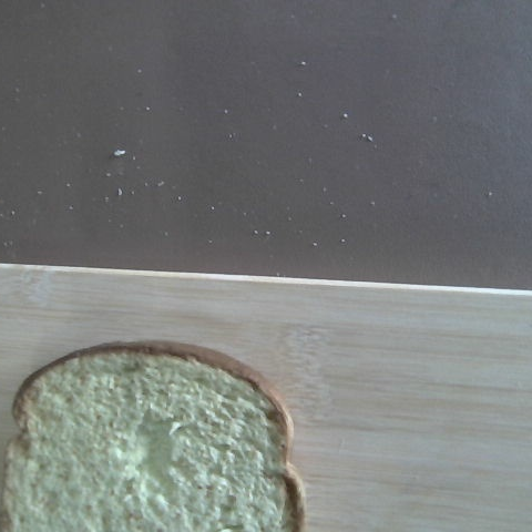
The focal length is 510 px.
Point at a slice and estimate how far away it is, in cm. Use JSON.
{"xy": [144, 442], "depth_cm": 19.0}
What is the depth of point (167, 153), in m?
0.221
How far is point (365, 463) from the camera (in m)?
0.195
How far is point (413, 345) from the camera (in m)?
0.193
